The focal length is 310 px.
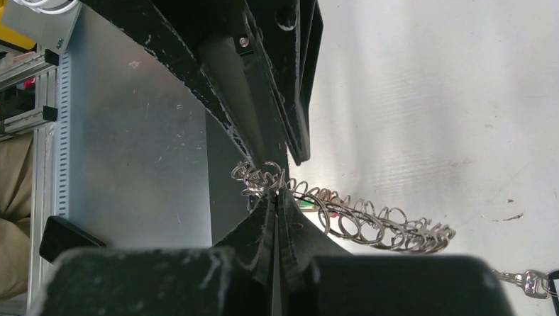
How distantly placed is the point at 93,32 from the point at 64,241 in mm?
405

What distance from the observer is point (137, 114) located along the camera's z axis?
1.726 feet

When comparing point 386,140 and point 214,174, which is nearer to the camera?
point 386,140

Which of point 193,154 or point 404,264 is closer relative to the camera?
point 404,264

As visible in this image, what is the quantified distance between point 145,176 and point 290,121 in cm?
42.6

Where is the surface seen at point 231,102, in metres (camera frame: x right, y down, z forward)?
(-0.021, -0.025, 0.138)

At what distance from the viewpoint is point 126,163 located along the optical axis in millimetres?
524

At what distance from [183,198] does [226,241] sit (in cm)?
40.5

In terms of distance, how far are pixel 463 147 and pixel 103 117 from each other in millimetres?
577

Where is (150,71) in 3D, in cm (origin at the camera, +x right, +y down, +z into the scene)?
(-22.1, -14.9, 52.5)

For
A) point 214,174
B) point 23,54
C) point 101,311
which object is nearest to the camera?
point 101,311

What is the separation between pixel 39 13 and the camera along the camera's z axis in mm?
649

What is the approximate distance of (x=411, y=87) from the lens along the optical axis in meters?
0.35

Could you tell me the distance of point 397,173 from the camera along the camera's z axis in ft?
1.13

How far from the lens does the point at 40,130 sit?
0.64 m

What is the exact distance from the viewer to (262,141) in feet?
0.50

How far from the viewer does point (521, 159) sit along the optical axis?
0.30 meters

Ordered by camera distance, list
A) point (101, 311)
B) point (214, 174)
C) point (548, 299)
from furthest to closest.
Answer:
point (214, 174) → point (548, 299) → point (101, 311)

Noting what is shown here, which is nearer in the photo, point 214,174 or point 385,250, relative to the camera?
point 385,250

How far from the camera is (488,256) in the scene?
301 mm

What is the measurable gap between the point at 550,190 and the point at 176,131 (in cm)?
47.1

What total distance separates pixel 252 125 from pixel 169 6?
59 mm

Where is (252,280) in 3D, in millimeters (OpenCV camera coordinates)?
(-4, 18, 44)
